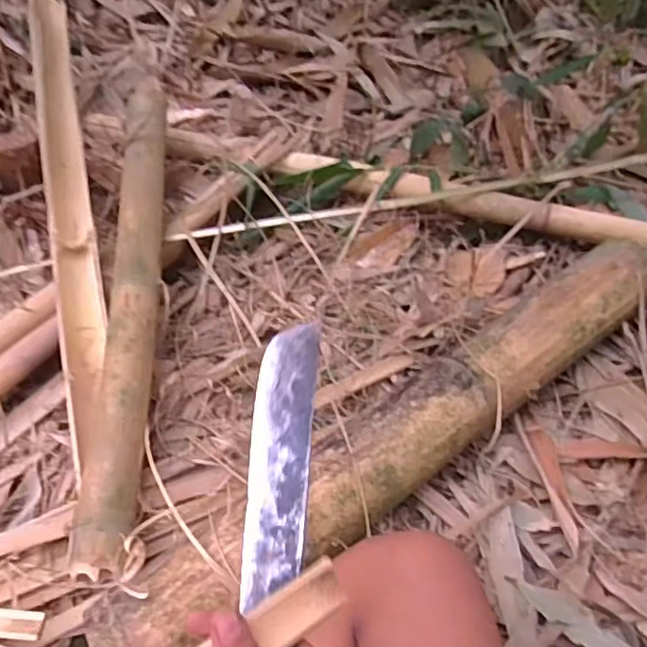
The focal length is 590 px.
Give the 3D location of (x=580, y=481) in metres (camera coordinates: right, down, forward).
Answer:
(0.322, 0.198, 0.725)

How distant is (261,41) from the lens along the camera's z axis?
1291 millimetres

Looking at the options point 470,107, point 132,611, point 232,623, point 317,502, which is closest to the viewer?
point 232,623

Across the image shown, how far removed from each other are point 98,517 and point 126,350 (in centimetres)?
21.8

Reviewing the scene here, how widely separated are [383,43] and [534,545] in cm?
122.0

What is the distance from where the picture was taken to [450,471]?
780 mm

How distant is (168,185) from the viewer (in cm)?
107.4

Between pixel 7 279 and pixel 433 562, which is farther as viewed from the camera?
pixel 7 279

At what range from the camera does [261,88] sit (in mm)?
1251

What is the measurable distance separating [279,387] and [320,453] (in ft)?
0.979

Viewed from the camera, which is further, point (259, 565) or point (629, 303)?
point (629, 303)

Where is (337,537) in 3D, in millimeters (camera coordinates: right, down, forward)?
(15, 233, 622)

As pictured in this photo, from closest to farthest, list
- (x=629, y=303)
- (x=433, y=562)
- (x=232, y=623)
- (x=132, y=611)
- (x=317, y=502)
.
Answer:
1. (x=232, y=623)
2. (x=433, y=562)
3. (x=132, y=611)
4. (x=317, y=502)
5. (x=629, y=303)

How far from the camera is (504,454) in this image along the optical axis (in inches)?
30.15

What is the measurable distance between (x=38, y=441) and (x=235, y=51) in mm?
903

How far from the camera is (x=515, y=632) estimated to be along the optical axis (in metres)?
0.596

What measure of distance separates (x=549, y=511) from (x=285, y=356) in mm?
476

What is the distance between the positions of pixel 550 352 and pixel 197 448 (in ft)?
1.545

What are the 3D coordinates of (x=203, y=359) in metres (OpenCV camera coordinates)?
(-0.177, 0.054, 0.861)

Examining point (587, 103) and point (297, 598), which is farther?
point (587, 103)

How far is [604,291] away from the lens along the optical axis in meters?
0.802

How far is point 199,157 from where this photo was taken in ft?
3.472

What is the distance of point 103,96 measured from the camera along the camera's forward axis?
117.2 cm
